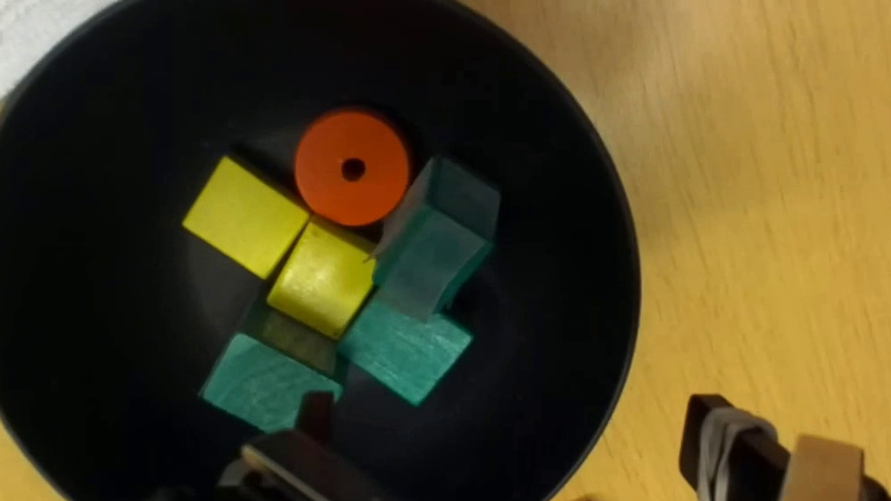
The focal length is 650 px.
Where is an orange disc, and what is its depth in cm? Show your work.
Position in the image: (351, 161)
Endpoints: (353, 109), (353, 225)
Size in the image = 225 − 109 = 116 px
Real size ≈ 3.4 cm
Depth = focal length × real size / size in the image = 650 × 3.4 / 116 = 19.1 cm
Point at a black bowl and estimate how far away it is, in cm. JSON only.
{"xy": [106, 301], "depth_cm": 20.0}
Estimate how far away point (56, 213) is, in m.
0.175
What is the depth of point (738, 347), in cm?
23.9
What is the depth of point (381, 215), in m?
0.203
